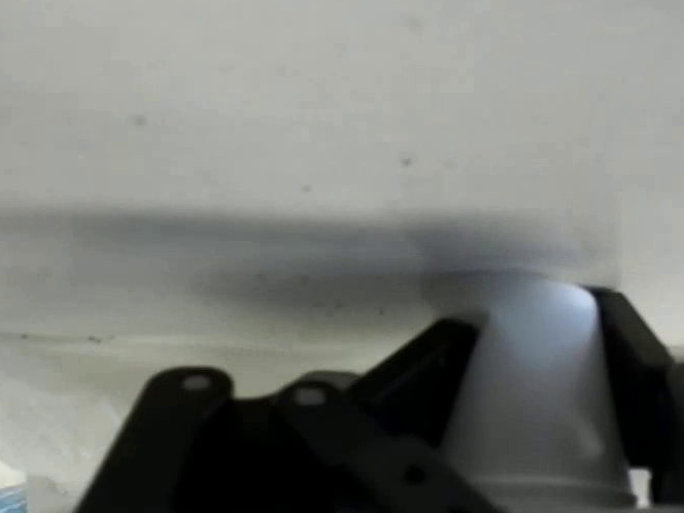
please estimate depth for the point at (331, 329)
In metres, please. 0.166m
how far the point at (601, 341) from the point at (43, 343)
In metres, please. 0.112m
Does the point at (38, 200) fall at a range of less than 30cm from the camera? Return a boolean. true
